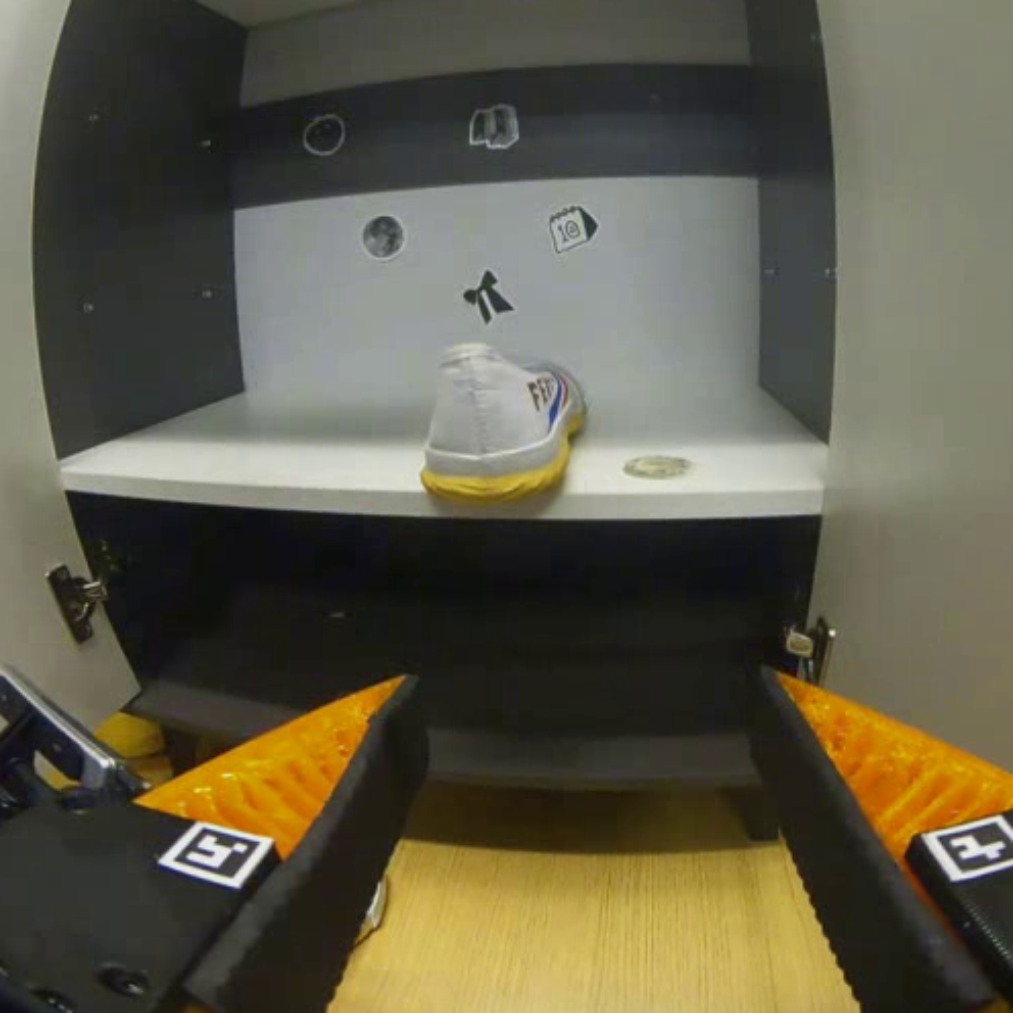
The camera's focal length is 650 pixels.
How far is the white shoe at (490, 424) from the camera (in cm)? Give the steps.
Actual span ≈ 6.2 cm
Edge pixels: (433, 415), (570, 438)
Apparent span = √((570 - 433)² + (438 - 415)²) = 139 px
Depth = focal length · actual span / apparent span = 650 · 6.2 / 139 = 29.0 cm
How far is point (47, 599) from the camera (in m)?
0.281
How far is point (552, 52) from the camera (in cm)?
49.5
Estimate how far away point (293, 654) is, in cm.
41.7
